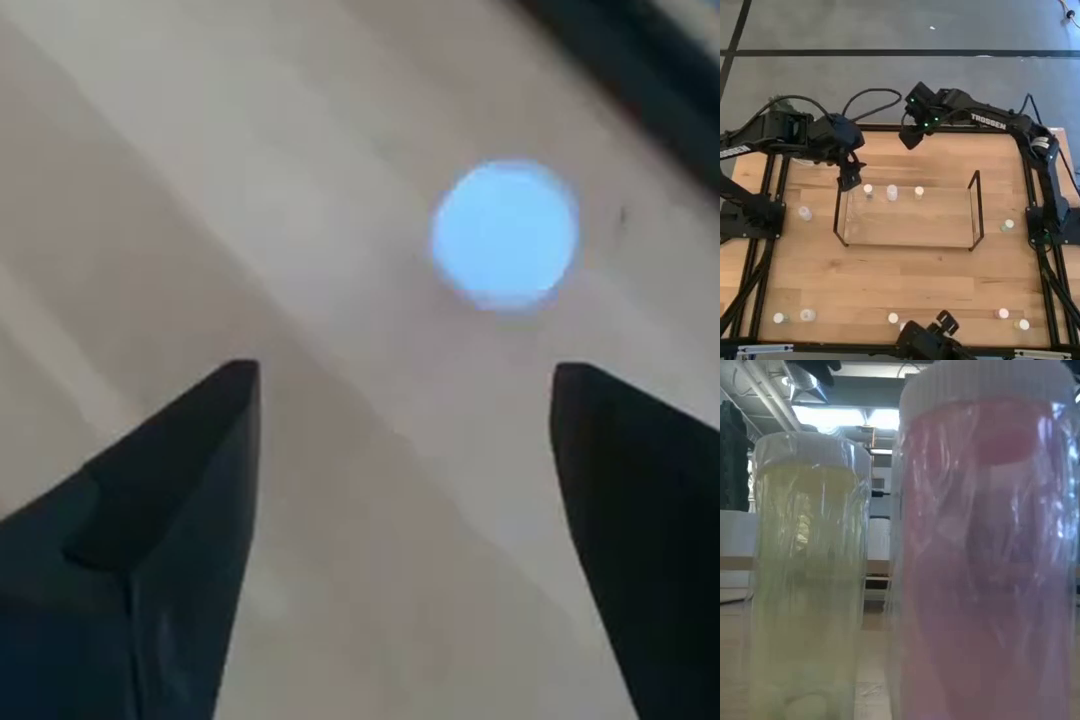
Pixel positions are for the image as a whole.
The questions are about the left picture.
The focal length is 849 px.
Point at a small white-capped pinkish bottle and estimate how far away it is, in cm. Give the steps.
Position in the image: (504, 233)
Edges: (503, 159), (503, 311)
Size in the image = 311 - 159 = 152 px
Physical size: about 2.9 cm
Depth = focal length * physical size / size in the image = 849 * 2.9 / 152 = 16.2 cm
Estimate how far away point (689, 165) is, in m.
0.22
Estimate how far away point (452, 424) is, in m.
0.22
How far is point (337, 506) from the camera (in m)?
0.22
